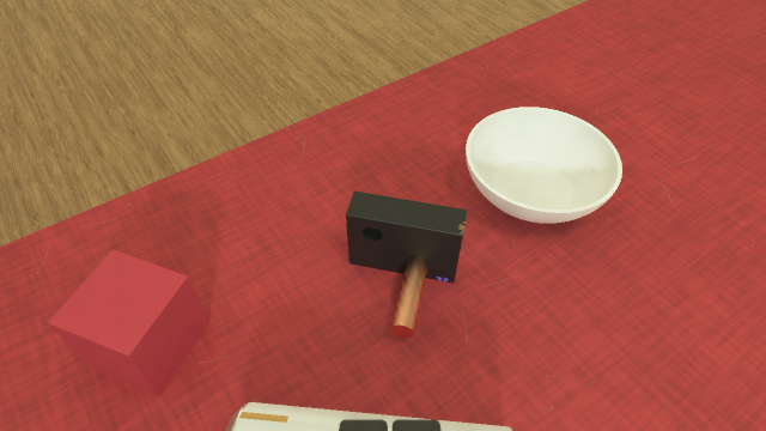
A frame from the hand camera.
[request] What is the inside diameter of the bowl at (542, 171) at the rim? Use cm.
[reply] 10.1 centimeters
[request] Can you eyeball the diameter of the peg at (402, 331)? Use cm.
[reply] 1.4 centimeters
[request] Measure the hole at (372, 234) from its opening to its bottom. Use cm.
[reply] 0.8 centimeters
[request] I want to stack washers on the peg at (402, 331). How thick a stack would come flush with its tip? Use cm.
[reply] 5.1 centimeters
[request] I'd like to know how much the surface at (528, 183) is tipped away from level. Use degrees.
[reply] 0 degrees
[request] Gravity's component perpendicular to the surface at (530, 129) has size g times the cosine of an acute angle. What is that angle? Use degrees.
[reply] 59 degrees
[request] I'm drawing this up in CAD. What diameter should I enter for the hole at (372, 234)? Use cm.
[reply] 1.2 centimeters
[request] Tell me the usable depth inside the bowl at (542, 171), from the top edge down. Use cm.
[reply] 3.3 centimeters
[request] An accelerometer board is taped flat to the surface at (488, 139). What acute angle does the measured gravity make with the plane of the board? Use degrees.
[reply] 31 degrees
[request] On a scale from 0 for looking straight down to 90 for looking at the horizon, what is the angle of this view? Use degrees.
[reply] 41 degrees
